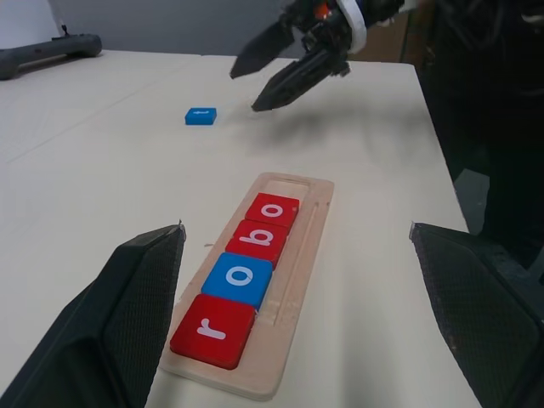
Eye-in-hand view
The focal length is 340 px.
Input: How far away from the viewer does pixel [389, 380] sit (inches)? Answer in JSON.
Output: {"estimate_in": 6.2}
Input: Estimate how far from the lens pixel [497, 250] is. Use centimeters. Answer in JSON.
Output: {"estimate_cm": 7.4}
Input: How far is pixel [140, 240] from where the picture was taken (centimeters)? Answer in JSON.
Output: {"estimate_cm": 8.3}
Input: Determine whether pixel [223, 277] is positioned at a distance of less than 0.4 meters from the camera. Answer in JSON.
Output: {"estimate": true}
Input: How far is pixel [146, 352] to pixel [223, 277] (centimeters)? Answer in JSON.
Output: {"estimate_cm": 12.0}
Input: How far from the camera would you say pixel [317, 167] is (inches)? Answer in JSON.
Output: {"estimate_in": 12.7}
